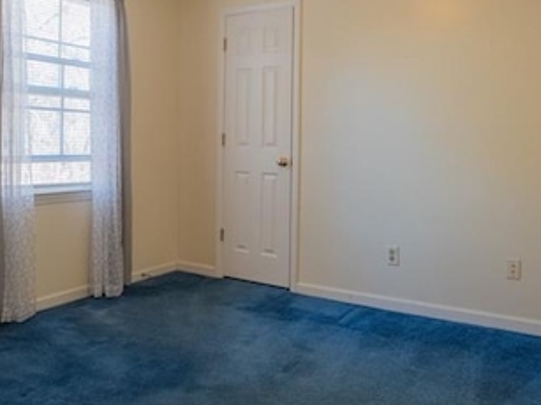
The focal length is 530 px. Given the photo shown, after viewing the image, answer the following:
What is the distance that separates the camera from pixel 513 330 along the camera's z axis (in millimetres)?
3268

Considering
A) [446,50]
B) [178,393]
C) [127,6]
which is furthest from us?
[127,6]

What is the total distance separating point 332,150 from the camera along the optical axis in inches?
150

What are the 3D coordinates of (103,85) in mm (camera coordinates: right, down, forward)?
(-1230, -872, 3812)

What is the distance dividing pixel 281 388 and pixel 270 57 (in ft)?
8.14

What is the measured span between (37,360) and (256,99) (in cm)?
234

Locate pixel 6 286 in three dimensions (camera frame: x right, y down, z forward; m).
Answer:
(-1.60, 0.49, 3.30)

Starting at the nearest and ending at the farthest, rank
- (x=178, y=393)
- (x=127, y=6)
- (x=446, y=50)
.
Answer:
(x=178, y=393)
(x=446, y=50)
(x=127, y=6)

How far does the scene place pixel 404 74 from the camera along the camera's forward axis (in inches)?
136

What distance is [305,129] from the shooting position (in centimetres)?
391

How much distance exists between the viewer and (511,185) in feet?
10.4

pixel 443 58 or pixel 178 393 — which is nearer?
pixel 178 393

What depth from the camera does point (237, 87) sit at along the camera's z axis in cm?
423

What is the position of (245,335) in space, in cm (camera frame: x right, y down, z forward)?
(-14, 76, 319)

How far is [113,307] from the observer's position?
3702 mm

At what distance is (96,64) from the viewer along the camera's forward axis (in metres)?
3.77

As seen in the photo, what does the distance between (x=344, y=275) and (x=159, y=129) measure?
1.95 metres

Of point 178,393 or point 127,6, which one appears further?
point 127,6

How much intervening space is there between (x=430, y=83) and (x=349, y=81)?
59cm

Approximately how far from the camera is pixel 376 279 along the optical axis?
3.73m

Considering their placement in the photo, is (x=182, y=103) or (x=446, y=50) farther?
(x=182, y=103)

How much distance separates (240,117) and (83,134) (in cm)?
121

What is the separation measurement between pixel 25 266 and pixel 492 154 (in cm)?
297
